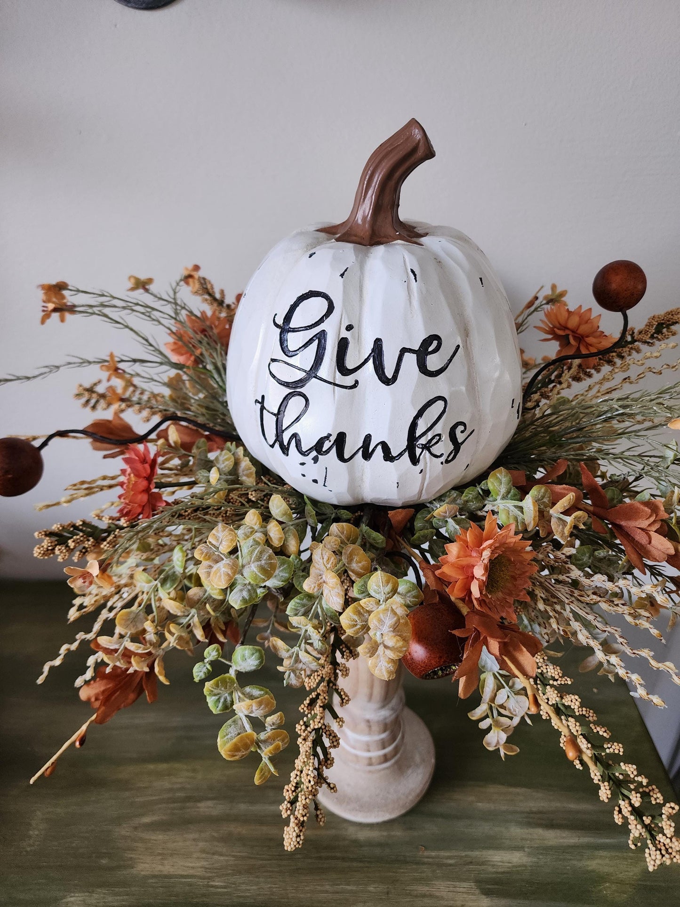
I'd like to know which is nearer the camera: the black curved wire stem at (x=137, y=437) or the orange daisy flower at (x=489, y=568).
the orange daisy flower
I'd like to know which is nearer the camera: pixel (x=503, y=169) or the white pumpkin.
the white pumpkin
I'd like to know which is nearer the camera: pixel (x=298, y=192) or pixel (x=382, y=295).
pixel (x=382, y=295)
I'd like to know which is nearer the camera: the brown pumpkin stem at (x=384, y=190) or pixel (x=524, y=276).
the brown pumpkin stem at (x=384, y=190)
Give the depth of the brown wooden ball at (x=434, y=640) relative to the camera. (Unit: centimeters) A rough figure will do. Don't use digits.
forty-one centimetres
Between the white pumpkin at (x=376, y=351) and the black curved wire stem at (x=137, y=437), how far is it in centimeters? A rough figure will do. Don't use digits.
twenty centimetres
